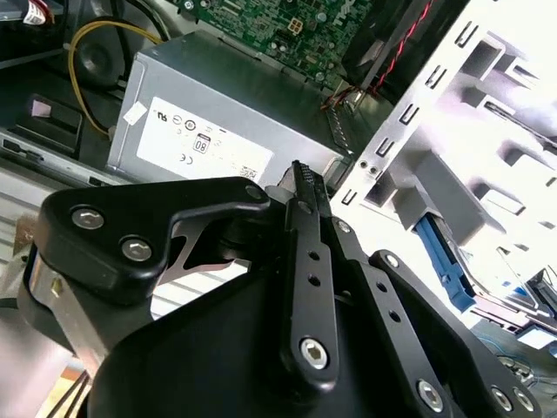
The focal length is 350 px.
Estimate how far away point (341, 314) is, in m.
0.09
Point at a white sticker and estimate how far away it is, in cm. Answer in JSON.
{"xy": [180, 143], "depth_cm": 21.4}
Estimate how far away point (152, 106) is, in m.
0.20
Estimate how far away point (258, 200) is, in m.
0.11
